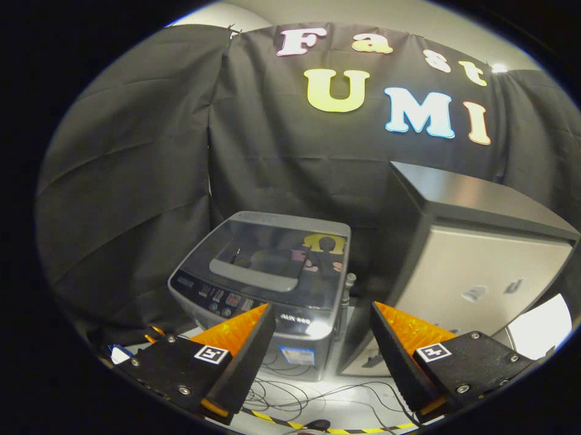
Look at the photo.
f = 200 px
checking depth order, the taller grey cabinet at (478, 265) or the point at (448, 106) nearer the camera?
taller grey cabinet at (478, 265)
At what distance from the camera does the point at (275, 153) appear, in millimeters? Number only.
789
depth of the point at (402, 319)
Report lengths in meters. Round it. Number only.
0.10
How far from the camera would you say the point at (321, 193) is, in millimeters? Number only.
824
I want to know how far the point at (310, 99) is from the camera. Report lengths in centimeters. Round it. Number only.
70
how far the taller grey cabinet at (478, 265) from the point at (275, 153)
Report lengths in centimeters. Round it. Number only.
79
